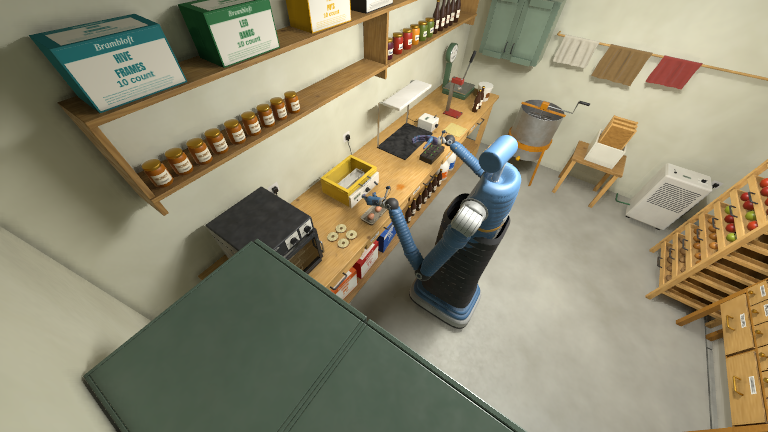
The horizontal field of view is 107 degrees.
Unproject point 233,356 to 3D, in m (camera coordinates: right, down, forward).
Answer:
(-0.306, 0.285, 0.578)

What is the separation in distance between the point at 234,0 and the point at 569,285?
3202mm

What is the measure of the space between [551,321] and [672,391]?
89.1 centimetres

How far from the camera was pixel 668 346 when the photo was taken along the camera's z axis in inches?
93.10

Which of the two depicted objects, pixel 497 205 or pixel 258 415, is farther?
pixel 497 205

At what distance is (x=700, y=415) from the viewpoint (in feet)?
6.745

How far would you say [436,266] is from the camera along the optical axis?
1.693 meters

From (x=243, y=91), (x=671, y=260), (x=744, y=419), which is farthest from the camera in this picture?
(x=671, y=260)

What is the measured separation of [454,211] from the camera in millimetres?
1976

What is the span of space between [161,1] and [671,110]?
4.040 m

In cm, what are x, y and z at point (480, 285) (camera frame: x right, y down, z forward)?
(90.8, 65.4, 268.0)

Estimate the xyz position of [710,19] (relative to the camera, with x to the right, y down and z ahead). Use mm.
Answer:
(2666, -1604, 2326)

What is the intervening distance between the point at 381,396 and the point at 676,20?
372.4 cm

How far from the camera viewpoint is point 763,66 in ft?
7.608

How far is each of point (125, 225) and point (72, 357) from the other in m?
0.843

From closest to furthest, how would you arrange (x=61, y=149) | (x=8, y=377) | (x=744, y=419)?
(x=8, y=377) < (x=61, y=149) < (x=744, y=419)

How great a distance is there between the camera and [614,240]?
307.3cm

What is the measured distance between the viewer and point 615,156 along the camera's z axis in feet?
9.612

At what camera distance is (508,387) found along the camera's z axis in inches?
84.15

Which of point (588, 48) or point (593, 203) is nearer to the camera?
point (588, 48)

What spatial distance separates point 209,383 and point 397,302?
6.897 feet

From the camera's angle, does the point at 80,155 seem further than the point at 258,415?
Yes

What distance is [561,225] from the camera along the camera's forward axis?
10.465 ft
